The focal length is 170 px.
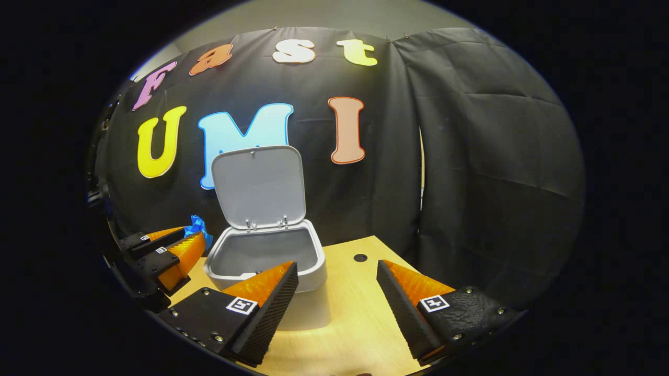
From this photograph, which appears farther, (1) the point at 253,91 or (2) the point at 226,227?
(2) the point at 226,227

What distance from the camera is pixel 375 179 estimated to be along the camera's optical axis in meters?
0.722

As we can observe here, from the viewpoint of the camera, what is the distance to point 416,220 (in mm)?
752

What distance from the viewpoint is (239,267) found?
0.311 metres

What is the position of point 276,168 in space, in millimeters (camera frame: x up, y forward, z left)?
(54, 304, 112)

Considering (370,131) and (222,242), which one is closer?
(222,242)

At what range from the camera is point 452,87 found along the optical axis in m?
0.413

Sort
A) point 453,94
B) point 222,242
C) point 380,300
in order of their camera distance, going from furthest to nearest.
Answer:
point 453,94, point 380,300, point 222,242

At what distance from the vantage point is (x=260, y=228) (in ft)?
1.107

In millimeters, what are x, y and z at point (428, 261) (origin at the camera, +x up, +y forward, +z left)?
(-382, 679, -459)

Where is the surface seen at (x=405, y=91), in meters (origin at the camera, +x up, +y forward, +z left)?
(0.543, 0.595, -0.324)

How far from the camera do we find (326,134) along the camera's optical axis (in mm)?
564

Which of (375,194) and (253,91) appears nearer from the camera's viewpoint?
(253,91)

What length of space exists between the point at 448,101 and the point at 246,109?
0.759 m

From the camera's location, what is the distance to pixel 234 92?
0.410 m

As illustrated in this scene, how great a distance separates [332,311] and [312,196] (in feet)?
1.454

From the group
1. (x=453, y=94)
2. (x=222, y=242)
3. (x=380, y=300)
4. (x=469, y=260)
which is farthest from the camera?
(x=469, y=260)

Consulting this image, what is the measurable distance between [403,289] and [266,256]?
0.370 metres

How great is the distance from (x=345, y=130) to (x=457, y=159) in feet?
1.482

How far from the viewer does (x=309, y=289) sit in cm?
21.5

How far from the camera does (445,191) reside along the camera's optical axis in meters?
0.583

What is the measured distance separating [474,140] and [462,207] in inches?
11.72

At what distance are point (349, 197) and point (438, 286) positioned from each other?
61.6 cm
